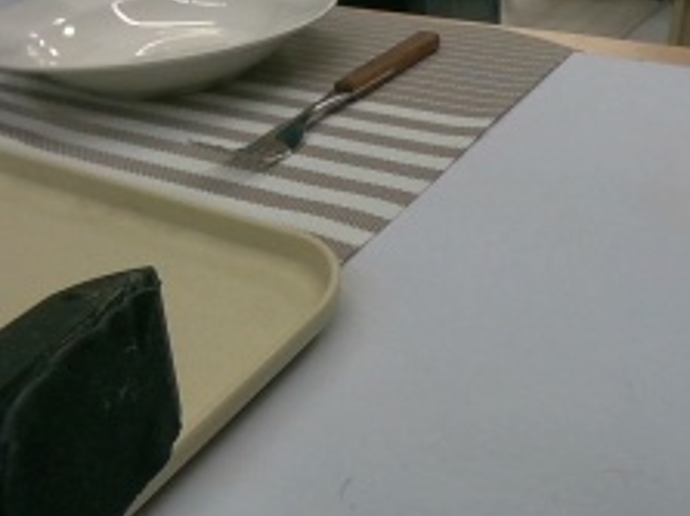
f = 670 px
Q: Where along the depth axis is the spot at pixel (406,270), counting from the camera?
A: About 0.242 meters.
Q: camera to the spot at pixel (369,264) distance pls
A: About 0.248 meters.
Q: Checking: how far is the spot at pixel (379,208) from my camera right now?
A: About 0.278 meters.
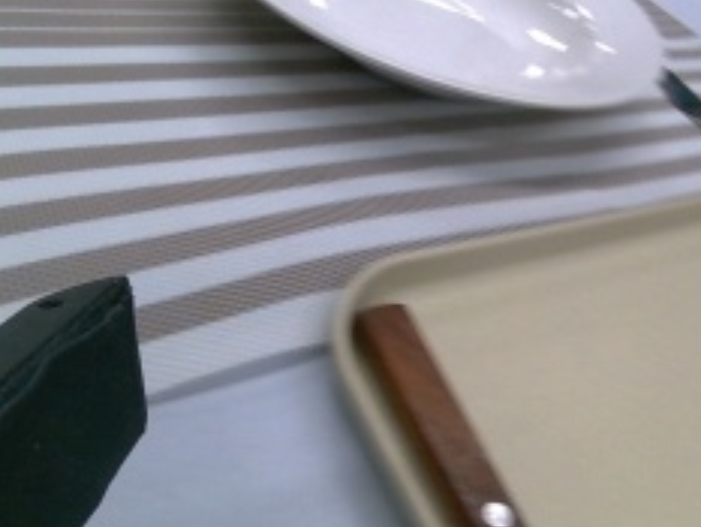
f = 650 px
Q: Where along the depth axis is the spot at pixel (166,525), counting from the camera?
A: About 0.136 meters.
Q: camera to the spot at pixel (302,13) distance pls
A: About 0.231 meters.
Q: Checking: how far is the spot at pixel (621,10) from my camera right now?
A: About 0.318 meters.
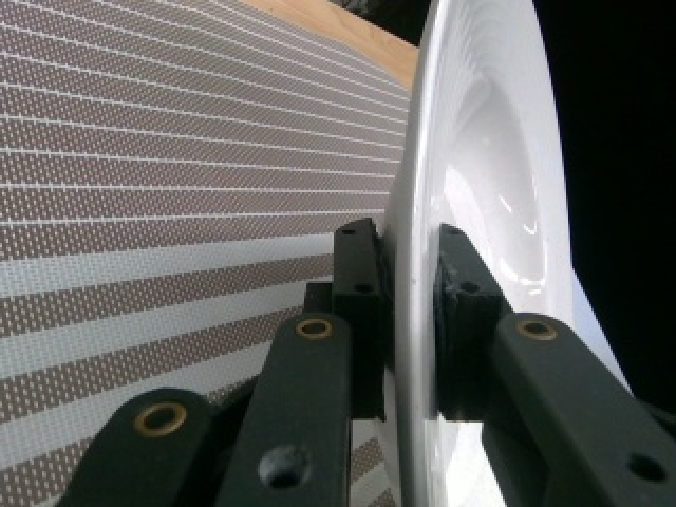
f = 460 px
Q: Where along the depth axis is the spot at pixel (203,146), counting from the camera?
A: About 0.206 meters.
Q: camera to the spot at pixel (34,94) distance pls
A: About 0.161 meters.
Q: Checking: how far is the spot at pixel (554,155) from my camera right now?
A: About 0.189 meters.
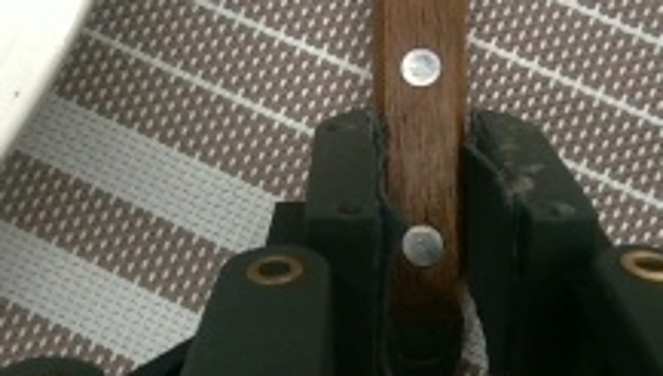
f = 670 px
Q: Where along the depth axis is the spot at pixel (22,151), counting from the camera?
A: About 0.114 meters.
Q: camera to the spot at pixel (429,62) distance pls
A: About 0.096 meters.
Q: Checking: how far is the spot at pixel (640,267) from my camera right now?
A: About 0.071 meters.
